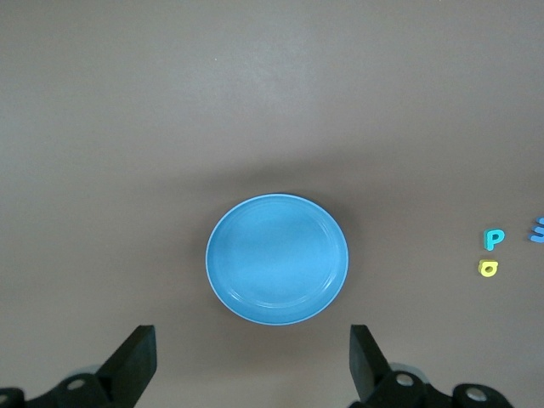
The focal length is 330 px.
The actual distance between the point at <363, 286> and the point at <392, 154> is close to 20 centimetres.
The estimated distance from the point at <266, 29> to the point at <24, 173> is 37 centimetres.
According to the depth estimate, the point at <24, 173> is 44 centimetres from the camera.
